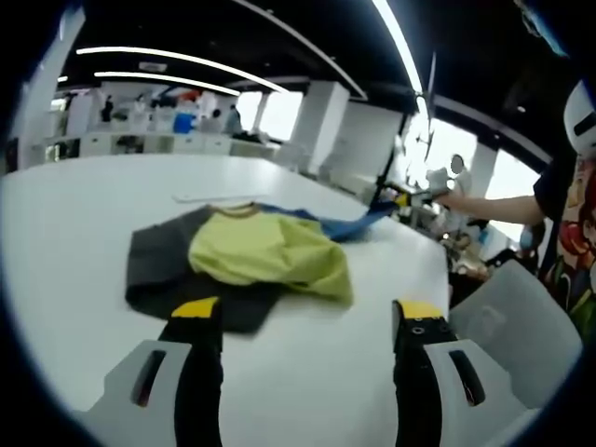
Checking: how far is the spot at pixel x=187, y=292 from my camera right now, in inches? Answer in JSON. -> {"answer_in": 7.5}
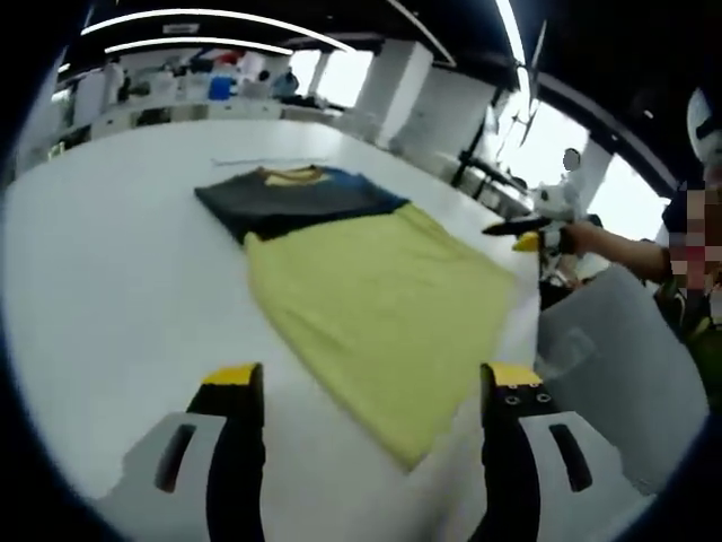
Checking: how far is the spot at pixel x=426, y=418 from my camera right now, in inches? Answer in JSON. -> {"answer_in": 5.6}
